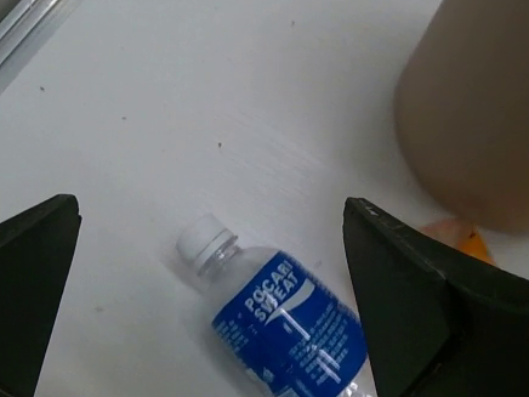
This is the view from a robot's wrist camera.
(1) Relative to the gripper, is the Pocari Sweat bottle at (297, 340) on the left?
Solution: No.
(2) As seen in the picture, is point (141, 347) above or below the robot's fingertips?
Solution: Below.
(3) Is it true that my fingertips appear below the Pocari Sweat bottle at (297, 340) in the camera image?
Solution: No.
